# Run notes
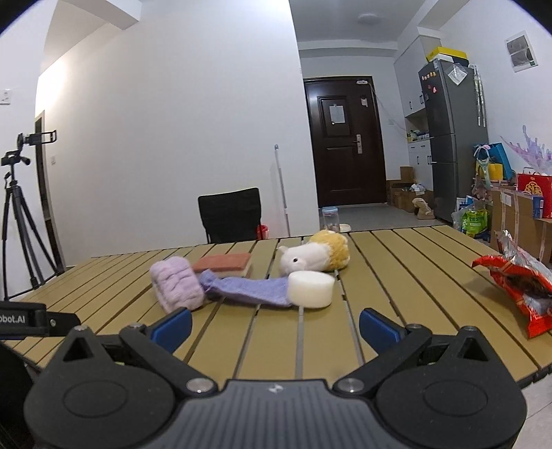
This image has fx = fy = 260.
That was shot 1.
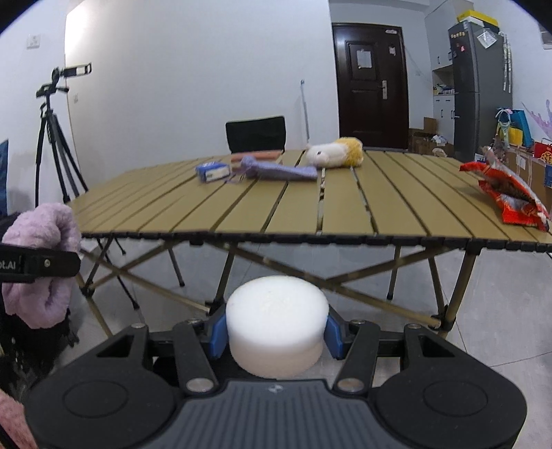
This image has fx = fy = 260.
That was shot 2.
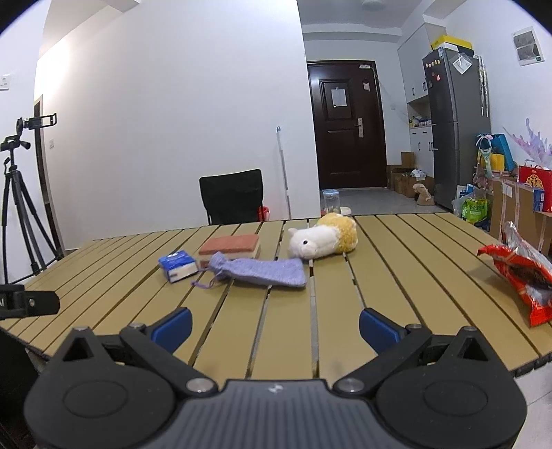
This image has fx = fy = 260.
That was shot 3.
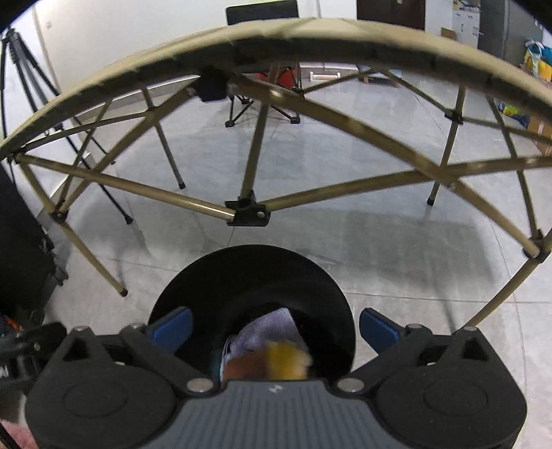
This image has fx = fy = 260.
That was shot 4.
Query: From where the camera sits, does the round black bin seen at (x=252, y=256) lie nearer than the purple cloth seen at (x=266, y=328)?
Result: yes
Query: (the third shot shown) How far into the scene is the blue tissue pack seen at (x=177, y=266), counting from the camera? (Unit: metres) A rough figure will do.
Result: 0.4
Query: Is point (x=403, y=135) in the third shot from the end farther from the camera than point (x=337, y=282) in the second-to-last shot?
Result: yes
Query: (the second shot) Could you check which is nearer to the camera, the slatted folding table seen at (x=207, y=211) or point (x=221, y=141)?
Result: slatted folding table seen at (x=207, y=211)
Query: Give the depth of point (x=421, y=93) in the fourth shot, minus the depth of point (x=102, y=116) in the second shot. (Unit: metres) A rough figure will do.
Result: -1.5
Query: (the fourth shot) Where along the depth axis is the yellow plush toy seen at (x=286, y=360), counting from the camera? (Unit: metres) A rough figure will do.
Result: 0.3
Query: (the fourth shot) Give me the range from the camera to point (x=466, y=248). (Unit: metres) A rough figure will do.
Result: 0.6
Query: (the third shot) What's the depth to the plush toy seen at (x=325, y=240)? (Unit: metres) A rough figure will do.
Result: 0.4
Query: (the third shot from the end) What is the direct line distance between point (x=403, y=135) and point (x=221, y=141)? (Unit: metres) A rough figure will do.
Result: 3.1
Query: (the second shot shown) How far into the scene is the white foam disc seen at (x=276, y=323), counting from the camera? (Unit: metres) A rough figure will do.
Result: 0.1
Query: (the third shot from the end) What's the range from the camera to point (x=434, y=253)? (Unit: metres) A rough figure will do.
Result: 0.3
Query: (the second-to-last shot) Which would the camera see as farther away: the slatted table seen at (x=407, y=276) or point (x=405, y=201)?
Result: point (x=405, y=201)
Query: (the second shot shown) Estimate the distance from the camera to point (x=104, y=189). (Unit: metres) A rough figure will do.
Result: 0.6
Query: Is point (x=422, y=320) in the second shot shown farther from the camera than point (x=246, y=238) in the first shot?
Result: no
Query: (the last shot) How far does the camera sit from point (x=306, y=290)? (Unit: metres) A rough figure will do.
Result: 0.3
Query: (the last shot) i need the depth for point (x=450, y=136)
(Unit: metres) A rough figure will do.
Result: 0.5
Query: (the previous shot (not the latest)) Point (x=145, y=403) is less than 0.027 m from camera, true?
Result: no
